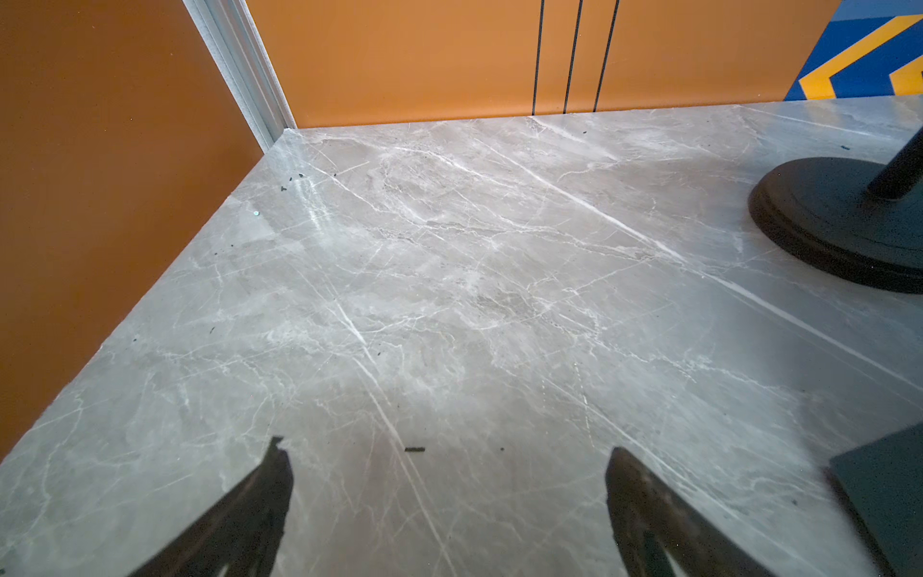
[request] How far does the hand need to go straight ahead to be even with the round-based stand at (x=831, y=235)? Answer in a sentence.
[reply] For the fingertips to be even with the round-based stand at (x=831, y=235), the arm must advance 4.9 in.
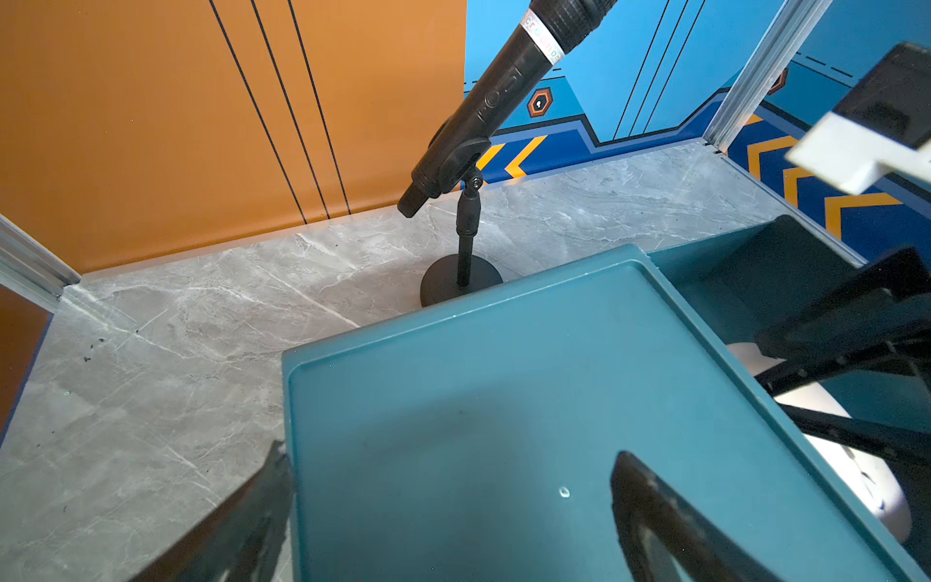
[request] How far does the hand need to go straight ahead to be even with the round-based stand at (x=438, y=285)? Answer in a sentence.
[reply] For the fingertips to be even with the round-based stand at (x=438, y=285), the arm must advance 12.8 in.
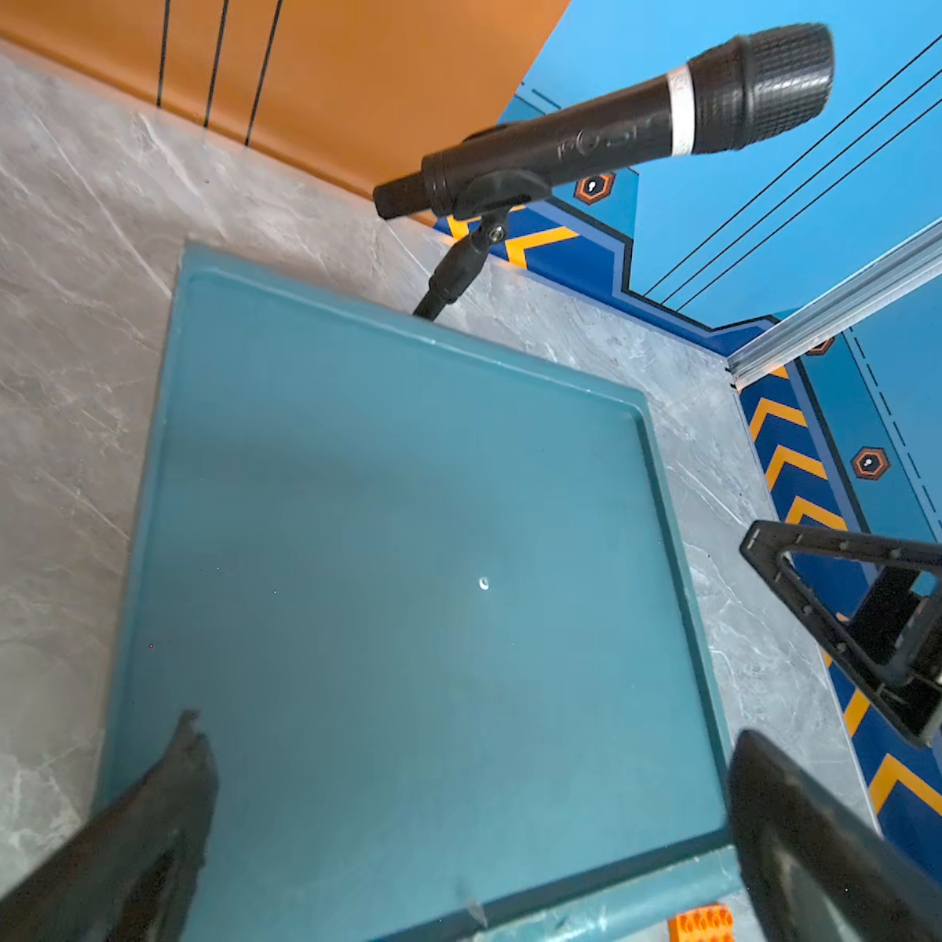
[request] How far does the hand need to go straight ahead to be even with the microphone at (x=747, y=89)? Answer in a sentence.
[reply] For the fingertips to be even with the microphone at (x=747, y=89), the arm must advance 8.7 in.
